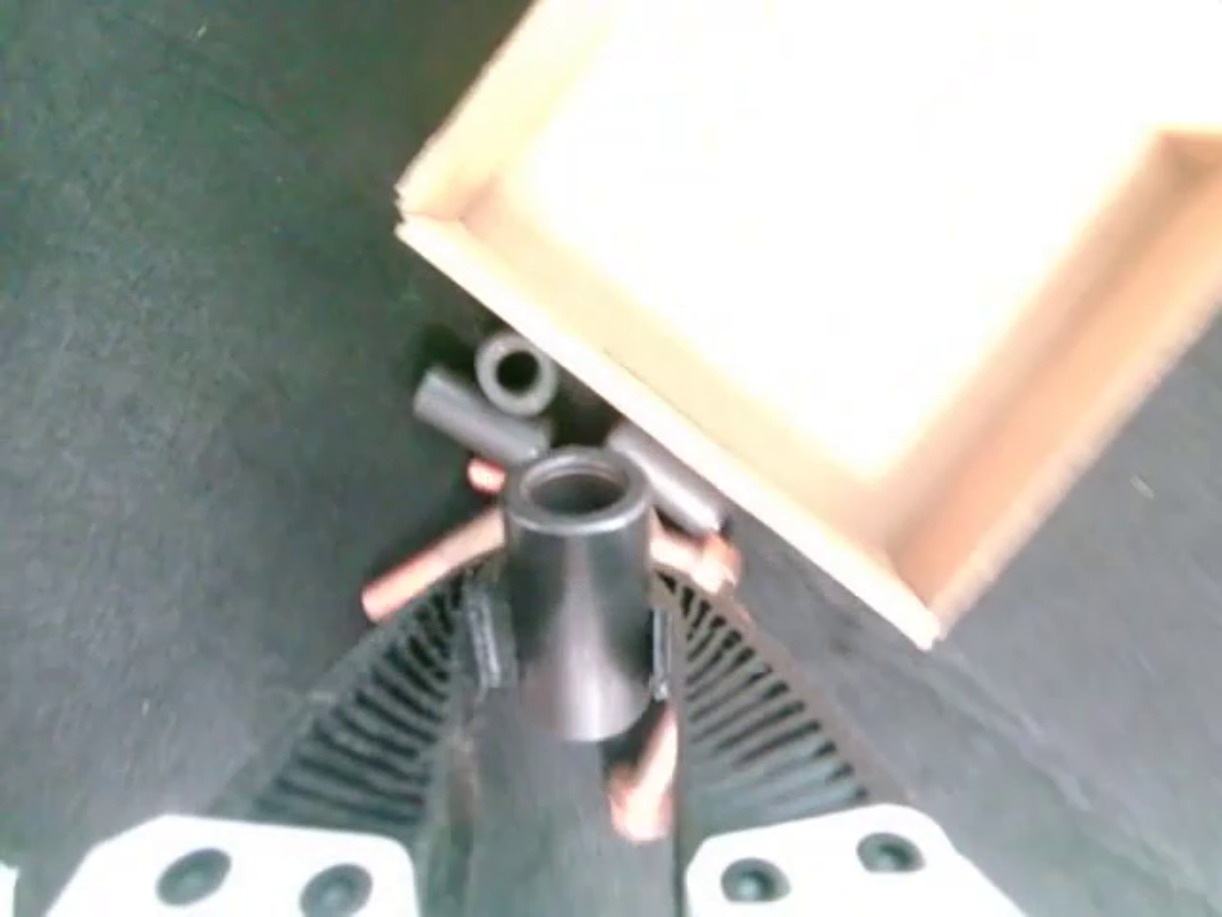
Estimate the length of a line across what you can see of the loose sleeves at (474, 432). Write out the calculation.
Physical size ≈ 1.4 cm
Opposite edges: (466, 448), (490, 404)
Size in pixels = √((490 − 466)² + (448 − 404)²) = 50 px
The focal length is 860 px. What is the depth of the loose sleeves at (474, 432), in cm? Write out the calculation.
Distance from the camera = focal length × physical size / size in pixels = 860 × 1.4 / 50 = 24.1 cm
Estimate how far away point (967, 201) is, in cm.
23.7
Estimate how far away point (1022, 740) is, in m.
0.263
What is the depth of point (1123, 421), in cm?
24.9
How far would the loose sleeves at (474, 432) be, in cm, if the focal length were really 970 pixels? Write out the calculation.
Distance from the camera = focal length × physical size / size in pixels = 970 × 1.4 / 50 = 27.2 cm
